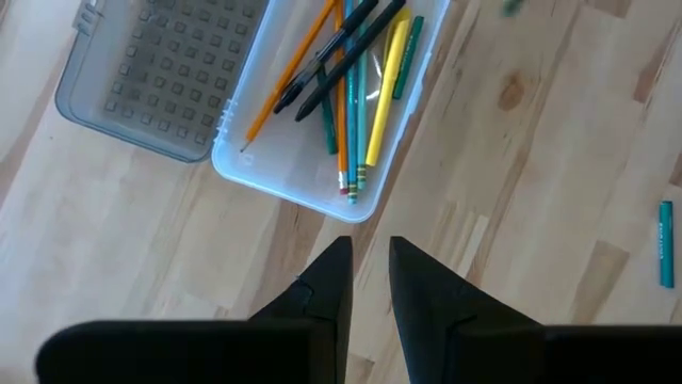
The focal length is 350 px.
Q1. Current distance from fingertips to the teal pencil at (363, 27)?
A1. It's 25.1 centimetres.

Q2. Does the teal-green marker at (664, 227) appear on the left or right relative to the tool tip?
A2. My answer: right.

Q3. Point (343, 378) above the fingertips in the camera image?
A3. No.

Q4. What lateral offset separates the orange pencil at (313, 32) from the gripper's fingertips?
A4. 3.7 centimetres left.

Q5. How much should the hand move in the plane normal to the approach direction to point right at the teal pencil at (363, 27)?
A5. Shift 0.7 centimetres right and 9.0 centimetres up.

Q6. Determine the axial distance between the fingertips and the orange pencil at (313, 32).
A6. About 22.8 centimetres.

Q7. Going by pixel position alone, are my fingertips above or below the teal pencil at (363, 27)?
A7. The fingertips appear below the teal pencil at (363, 27) in the picture.

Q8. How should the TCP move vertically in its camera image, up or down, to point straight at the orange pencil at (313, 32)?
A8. Should be up.

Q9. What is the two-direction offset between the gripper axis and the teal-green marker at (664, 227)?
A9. Go 26.9 centimetres right and 7.3 centimetres down.

